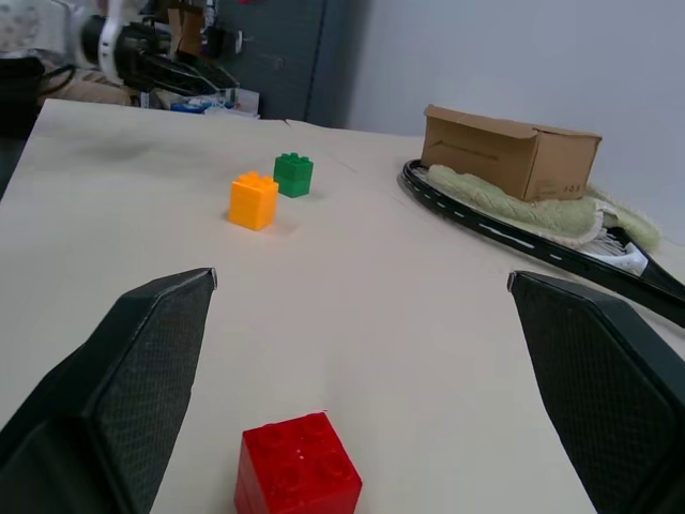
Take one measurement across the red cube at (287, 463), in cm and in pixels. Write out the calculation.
True span ≈ 3.8 cm
Edges: (239, 463), (352, 463)
Span in the image = 352 − 239 = 113 px
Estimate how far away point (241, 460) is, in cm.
14.1
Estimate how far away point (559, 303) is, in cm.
8.1
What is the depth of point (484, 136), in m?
0.551
